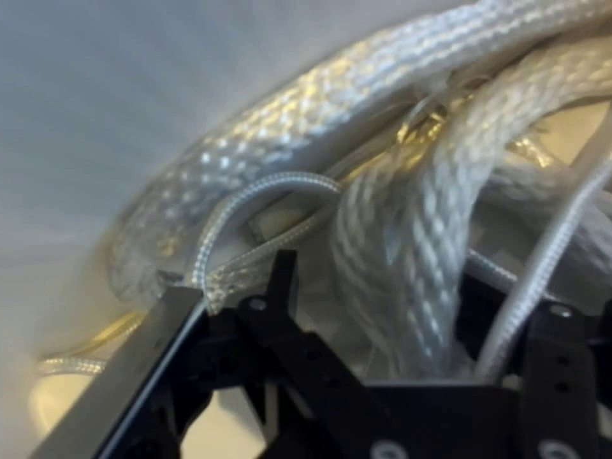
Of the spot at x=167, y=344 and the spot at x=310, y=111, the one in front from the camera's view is the spot at x=167, y=344.
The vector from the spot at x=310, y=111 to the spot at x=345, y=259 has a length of 4.6cm.
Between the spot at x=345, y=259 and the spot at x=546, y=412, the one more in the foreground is the spot at x=546, y=412.
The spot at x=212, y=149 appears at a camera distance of 12.6cm.
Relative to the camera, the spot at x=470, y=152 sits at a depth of 13.2cm.
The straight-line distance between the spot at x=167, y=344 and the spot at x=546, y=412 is 7.5cm.
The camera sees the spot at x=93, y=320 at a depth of 17.1cm.
